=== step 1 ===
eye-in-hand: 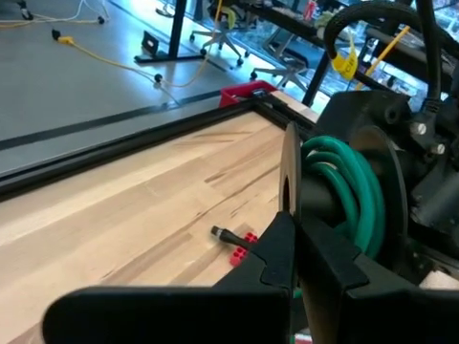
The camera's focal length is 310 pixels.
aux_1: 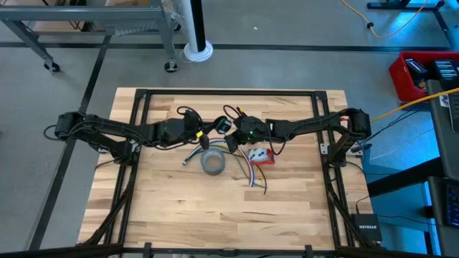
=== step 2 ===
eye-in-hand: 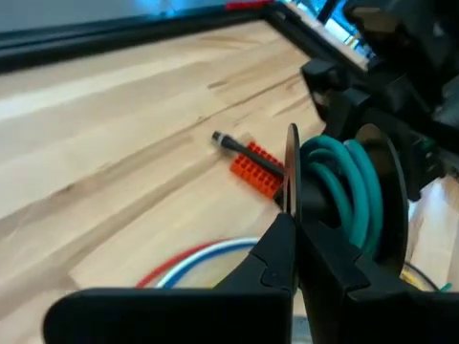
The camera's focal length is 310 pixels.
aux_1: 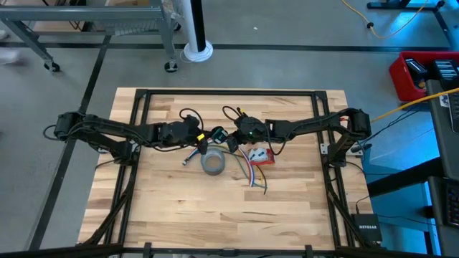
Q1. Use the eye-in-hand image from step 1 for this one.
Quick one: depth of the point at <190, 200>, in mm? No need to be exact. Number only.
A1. 421

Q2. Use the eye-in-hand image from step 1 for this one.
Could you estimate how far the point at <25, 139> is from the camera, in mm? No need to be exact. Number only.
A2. 1670

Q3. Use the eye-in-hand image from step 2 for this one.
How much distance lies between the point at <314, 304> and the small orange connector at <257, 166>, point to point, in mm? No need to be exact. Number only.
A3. 270

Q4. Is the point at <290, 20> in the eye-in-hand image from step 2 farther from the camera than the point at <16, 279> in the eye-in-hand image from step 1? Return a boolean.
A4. true

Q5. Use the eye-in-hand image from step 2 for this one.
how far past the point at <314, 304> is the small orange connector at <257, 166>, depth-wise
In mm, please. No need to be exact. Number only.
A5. 267

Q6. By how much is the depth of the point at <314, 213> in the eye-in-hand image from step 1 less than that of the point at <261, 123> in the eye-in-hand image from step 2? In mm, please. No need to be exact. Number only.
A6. 301

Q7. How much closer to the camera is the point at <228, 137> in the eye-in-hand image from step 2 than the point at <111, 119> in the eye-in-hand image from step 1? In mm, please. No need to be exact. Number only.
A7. 1660

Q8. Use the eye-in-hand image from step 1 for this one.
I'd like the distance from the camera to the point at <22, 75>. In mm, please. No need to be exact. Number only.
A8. 2133

